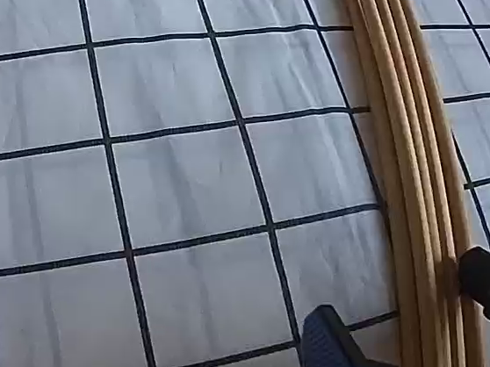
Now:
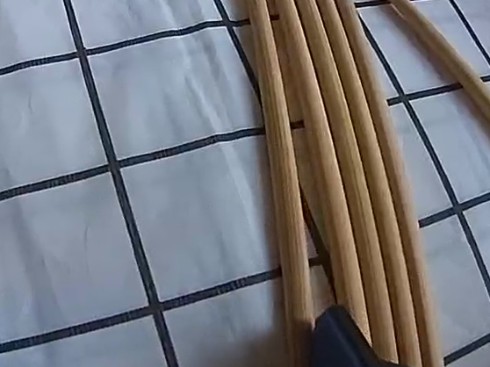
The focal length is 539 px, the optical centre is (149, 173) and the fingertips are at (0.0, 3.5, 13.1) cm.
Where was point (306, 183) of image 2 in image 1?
[371, 153]
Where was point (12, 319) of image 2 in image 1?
[161, 228]
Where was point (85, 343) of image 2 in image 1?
[222, 249]
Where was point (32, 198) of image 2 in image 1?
[179, 139]
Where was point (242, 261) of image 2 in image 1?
[332, 204]
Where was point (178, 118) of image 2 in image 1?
[285, 93]
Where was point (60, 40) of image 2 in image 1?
[194, 21]
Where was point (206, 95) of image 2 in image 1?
[303, 79]
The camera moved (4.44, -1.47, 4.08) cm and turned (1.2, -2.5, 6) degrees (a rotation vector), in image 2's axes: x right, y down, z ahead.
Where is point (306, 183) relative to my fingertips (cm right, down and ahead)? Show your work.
Same point in image 1: (371, 153)
Lens distortion: too large to triangulate
Depth ≈ 13.2 cm
Right of the camera ≈ 4.0 cm
Down from the camera ≈ 0.3 cm
Offset = (right, down, depth) - fingertips = (4.0, 0.3, 13.2) - (0.0, 3.5, 13.1) = (4.0, -3.2, 0.1) cm
Between the fingers? no
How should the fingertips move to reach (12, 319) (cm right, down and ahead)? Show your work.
Same point in image 1: (161, 228)
Lens distortion: small
Without the rotation = (161, 228) rotated by (-1.2, 2.5, -6) degrees = (191, 237)
Shift in x = 191 - 12 = 179 px
Pixels from centre = 191 - 149 = 42 px
Depth = (focal length × move right - pixels from centre × move ahead) / shift = (539 × 4.44 - 42 × 4.08) / 179 = (2393.16 - 171.36) / 179 = 2221.8 / 179 = 12.4 cm
Right of the camera ≈ -3.3 cm
Down from the camera ≈ 3.5 cm
Offset = (right, down, depth) - fingertips = (-3.3, 3.5, 12.4) - (0.0, 3.5, 13.1) = (-3.3, 0.0, -0.7) cm
Between the fingers? maybe
